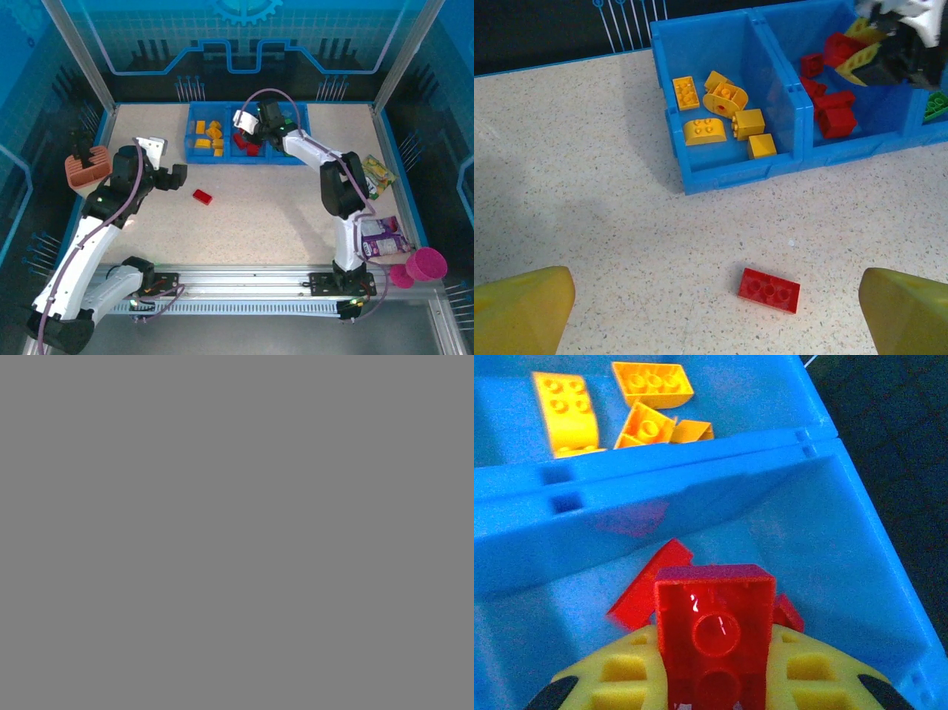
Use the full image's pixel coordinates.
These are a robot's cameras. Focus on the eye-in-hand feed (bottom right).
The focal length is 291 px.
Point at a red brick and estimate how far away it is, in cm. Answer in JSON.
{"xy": [714, 607], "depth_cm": 6.7}
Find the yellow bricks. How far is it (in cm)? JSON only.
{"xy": [650, 376], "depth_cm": 24.4}
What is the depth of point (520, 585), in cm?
15.8
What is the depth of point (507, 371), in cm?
20.2
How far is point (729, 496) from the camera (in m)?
0.173
